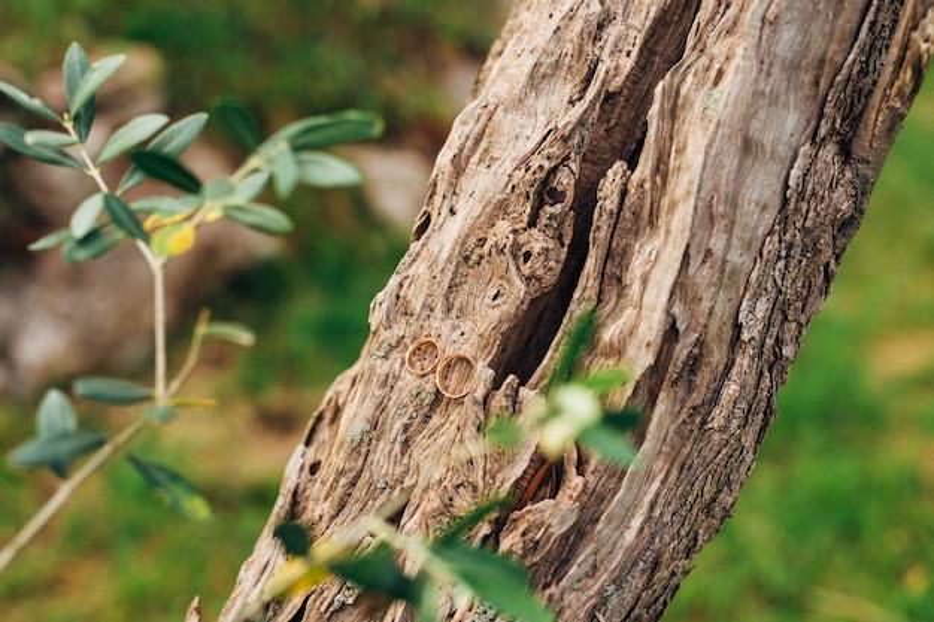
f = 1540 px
how far away is the thin branch stem @ x=191, y=354 from the pair of gold rings @ x=442, y=367
[centimetres] No need to be exact. Tell me briefly.
Best guess: 13 cm.
How far does the yellowing leaf @ x=294, y=577 lie from the point of view of this shot? [centimetres] No need to be exact. Tell me briefly.
60 cm.
What's the camera depth reading for the thin branch stem @ x=191, y=354? [centimetres] No need to be exact. Tell me briefly.
Depth: 76 cm.
